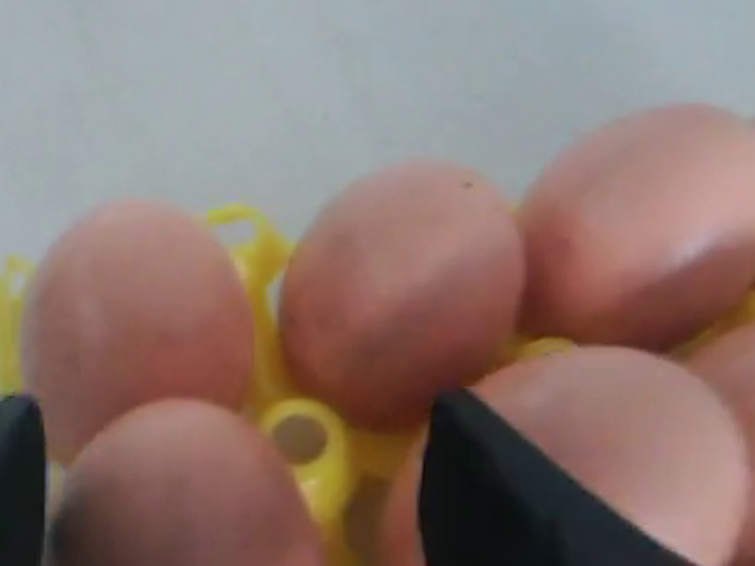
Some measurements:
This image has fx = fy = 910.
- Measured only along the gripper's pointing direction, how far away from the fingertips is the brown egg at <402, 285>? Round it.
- 4 centimetres
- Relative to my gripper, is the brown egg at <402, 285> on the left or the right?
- right
